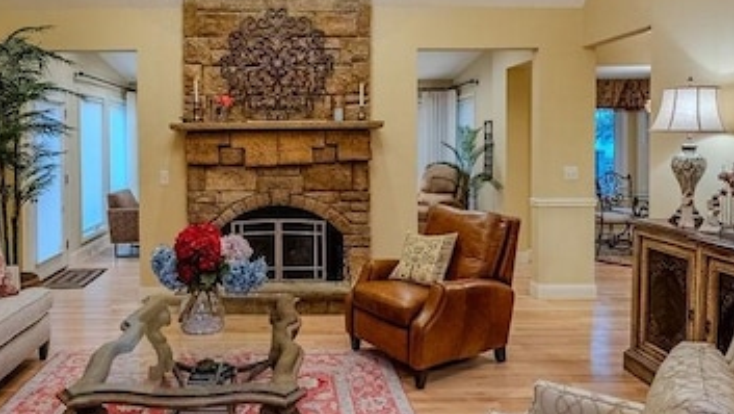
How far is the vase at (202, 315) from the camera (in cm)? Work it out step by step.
Edge pixels: (179, 315), (224, 315)
Physical size ~ 21.1 cm
Size in the image = 224 - 179 = 45 px
Focal length ~ 560 px
Distance from the camera = focal length * physical size / size in the image = 560 * 21.1 / 45 = 262.6 cm
